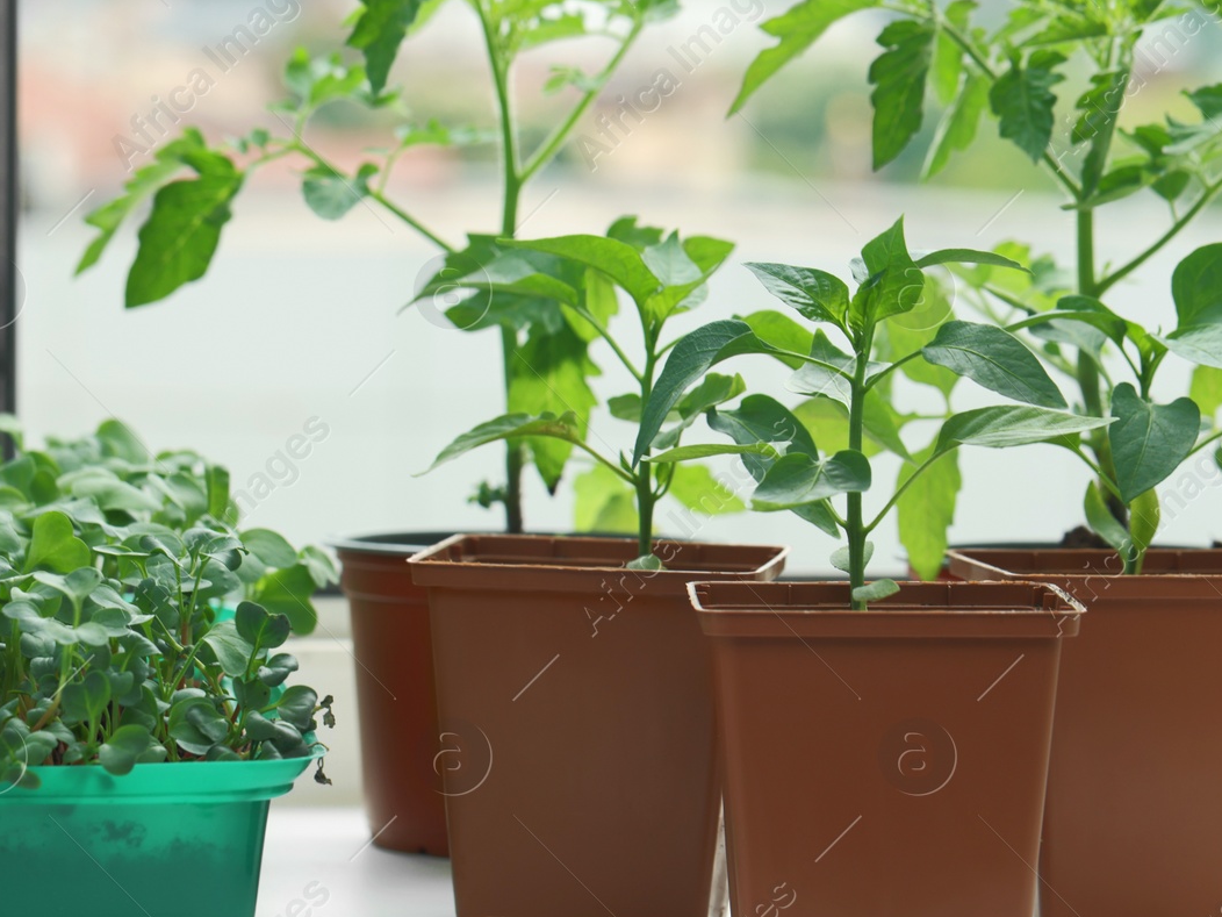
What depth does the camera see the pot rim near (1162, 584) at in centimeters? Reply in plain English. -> It's 51.3 centimeters away.
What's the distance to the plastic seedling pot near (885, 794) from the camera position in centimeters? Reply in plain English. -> About 46.3 centimeters.
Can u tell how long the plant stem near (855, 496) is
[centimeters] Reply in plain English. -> That's around 6.4 centimeters.
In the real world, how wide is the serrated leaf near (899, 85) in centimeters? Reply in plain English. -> 1.7 centimeters wide.
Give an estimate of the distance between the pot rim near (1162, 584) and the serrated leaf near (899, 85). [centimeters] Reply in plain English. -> Approximately 16.4 centimeters.
